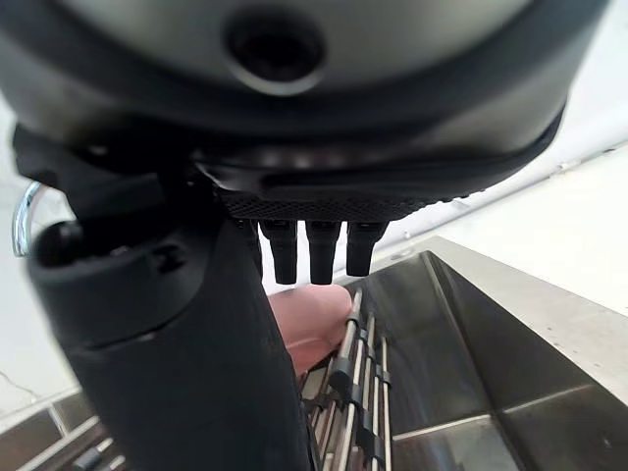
Depth of point (494, 45) from the viewer (metres)? Answer in JSON. -> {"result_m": 0.042}
Depth of point (228, 233) from the viewer (metres)? Answer in JSON. -> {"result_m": 0.060}
Depth of point (434, 35) from the viewer (metres)? Answer in JSON. -> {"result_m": 0.041}
Depth of point (353, 199) from the viewer (metres)? Answer in JSON. -> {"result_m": 0.069}
Depth of point (125, 257) from the viewer (metres)? Answer in JSON. -> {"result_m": 0.046}
